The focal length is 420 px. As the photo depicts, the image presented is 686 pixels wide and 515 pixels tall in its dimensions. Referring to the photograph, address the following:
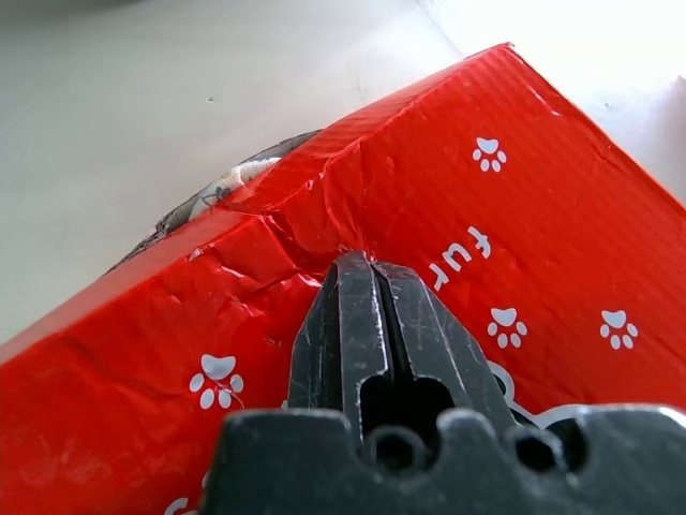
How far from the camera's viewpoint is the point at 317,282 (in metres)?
0.108

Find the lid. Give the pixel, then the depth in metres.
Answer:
(535, 214), 0.127 metres

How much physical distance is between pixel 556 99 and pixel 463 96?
3.8cm

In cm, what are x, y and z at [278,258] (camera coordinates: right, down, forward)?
(-1.5, 0.0, 10.6)

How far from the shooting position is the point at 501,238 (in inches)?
4.86

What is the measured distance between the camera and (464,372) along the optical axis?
64 mm

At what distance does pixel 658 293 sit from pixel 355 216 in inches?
3.74

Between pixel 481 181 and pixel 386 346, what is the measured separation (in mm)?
79

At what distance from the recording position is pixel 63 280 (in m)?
0.152

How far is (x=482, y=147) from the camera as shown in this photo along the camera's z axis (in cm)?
12.9

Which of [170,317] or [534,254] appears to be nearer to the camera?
[170,317]

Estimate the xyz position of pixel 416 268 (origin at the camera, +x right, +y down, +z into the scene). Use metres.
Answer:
(0.021, 0.003, 0.116)

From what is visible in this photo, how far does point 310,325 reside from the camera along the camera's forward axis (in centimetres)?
8.2

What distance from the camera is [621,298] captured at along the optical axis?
124 millimetres

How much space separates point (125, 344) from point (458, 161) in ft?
0.331

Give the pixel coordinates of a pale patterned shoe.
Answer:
[220,193]

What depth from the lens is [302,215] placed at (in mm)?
110

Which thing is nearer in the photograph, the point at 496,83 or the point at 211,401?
the point at 211,401

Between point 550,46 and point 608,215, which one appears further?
point 550,46
